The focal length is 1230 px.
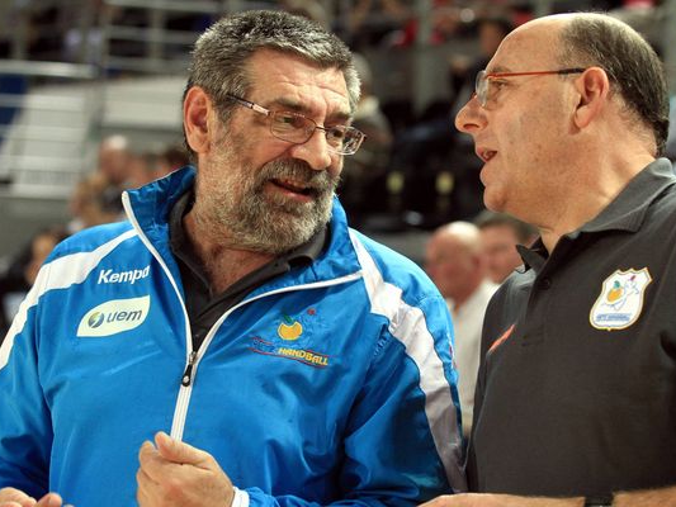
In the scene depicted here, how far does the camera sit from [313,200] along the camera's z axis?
111 inches

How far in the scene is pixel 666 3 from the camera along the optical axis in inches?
294

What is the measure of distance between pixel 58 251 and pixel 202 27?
9062 mm

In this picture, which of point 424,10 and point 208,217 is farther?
point 424,10

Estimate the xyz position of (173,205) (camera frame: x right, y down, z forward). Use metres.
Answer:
(-0.41, -0.12, 3.05)

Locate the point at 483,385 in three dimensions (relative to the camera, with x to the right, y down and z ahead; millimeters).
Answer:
(309, 281, 2601)

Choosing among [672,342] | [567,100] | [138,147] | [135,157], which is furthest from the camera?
[138,147]

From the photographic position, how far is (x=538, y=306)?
2396 millimetres

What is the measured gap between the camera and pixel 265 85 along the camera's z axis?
284cm

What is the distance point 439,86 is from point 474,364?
4.89 meters

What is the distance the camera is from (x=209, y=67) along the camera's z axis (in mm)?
2948

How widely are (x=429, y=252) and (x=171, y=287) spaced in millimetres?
3148

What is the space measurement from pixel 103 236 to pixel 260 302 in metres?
0.51

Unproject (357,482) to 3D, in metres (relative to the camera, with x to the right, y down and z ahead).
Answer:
(0.04, 0.49, 2.61)

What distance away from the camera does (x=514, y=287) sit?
8.77 feet

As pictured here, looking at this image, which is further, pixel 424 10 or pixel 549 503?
pixel 424 10

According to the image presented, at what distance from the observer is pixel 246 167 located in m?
2.85

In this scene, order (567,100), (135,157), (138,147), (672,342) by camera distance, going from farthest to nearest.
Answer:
(138,147), (135,157), (567,100), (672,342)

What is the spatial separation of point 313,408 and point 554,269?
1.94 ft

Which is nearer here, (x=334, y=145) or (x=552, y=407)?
(x=552, y=407)

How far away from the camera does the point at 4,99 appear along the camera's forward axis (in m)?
10.9

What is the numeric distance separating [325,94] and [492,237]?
2995 millimetres

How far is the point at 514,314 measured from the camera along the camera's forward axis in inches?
102
